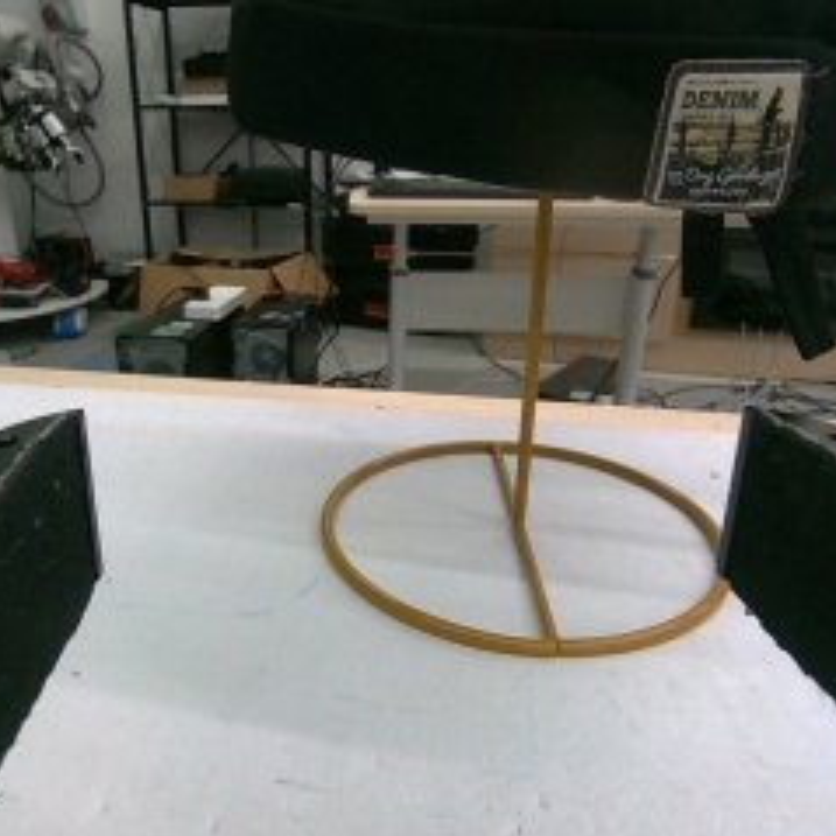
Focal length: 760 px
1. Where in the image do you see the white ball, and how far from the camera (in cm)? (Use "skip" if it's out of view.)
skip
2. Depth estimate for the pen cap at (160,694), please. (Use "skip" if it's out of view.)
skip
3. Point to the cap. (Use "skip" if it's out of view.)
(550,68)
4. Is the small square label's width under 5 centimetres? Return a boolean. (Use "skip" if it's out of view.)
true
